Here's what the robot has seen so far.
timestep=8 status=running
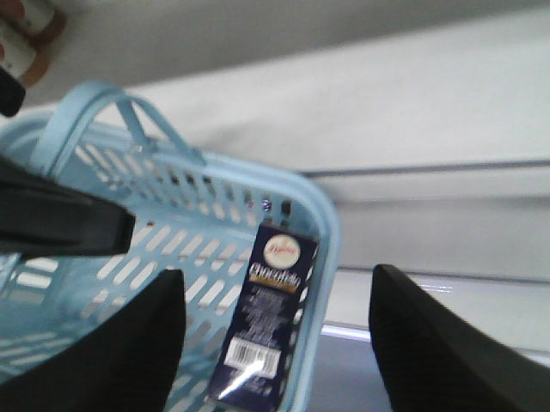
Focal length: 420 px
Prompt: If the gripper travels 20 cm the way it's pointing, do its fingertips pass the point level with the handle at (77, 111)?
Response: Yes

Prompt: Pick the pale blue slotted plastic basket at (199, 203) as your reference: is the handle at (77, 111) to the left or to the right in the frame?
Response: Left

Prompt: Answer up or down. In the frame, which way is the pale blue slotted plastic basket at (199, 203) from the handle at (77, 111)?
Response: Down

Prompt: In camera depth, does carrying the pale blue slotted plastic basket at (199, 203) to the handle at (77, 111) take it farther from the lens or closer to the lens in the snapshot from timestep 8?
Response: Closer

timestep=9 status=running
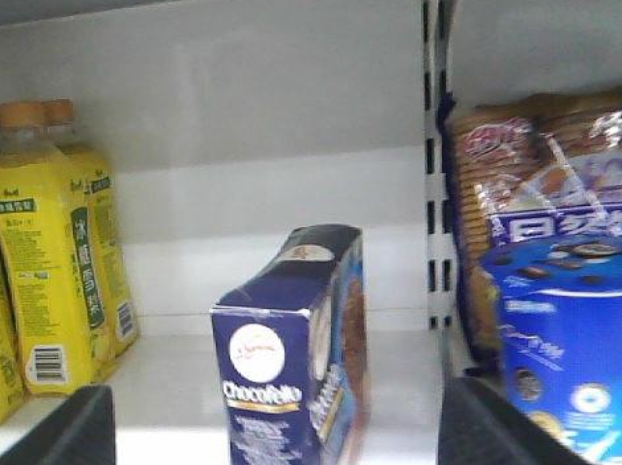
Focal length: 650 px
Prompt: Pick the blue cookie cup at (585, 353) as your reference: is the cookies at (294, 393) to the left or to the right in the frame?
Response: Left

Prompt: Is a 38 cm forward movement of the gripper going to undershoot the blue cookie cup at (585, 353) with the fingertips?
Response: No

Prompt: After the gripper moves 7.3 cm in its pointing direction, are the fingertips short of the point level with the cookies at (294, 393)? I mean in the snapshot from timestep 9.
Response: Yes

